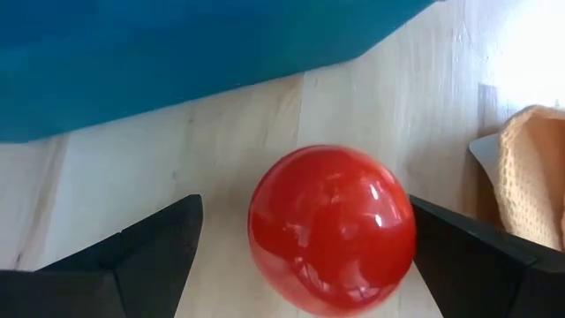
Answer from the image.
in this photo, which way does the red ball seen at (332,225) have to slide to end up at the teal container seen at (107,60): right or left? left
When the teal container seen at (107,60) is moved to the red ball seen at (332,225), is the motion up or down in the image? down
